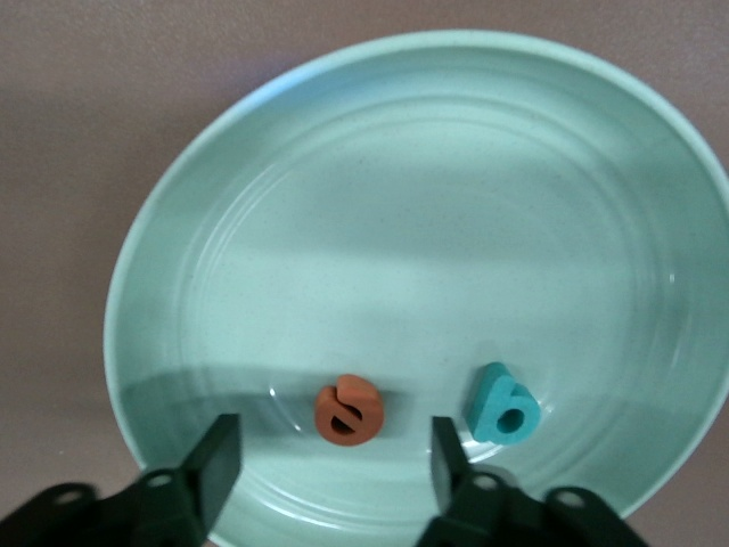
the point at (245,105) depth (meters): 0.10
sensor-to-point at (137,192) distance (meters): 0.14
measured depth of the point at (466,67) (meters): 0.11
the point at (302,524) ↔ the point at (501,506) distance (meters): 0.11
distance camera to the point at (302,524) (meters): 0.18
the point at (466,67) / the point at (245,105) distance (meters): 0.06
